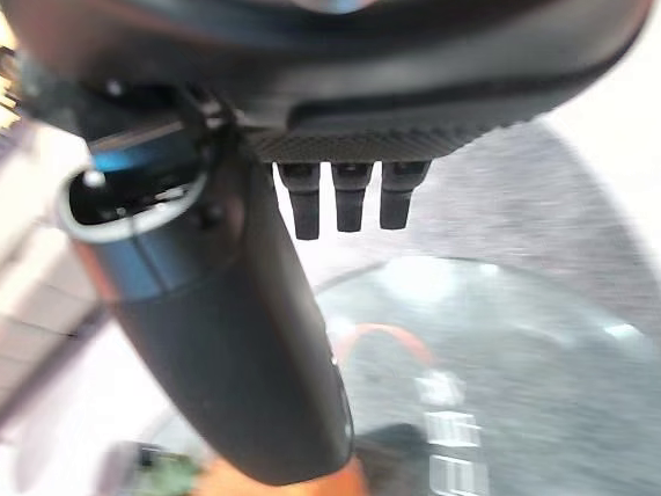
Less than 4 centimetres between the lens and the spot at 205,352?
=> No
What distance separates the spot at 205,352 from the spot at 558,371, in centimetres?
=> 23.6 centimetres
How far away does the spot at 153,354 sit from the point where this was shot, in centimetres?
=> 6.3 centimetres
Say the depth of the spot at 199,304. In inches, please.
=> 2.2 inches
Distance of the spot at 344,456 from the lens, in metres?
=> 0.103 metres
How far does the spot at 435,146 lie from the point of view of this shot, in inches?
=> 2.8 inches
